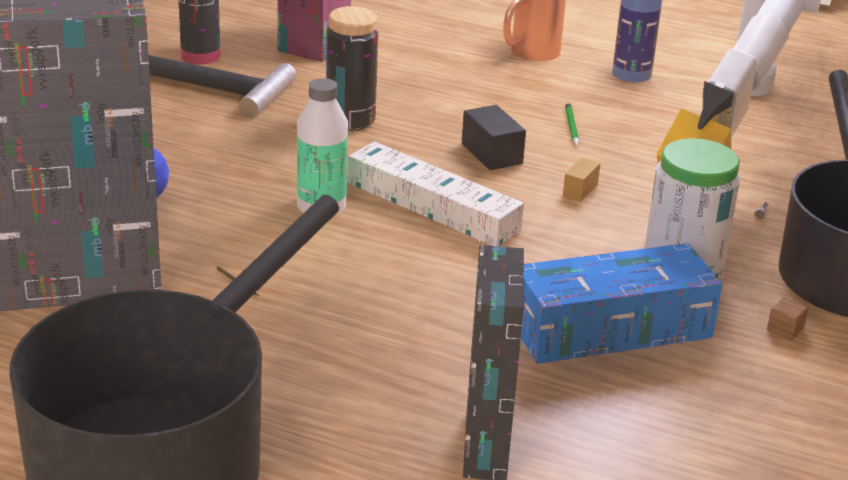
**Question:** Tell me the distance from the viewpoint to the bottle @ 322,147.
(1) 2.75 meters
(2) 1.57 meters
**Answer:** 2

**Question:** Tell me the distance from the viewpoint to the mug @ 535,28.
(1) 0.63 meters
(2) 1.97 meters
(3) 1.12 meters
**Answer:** 2

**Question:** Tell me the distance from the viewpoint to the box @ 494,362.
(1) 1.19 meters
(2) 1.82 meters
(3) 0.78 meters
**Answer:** 1

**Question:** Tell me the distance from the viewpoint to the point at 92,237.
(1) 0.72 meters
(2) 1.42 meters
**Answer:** 2

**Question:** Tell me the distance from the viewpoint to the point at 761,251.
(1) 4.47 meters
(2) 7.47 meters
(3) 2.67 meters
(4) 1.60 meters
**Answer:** 4

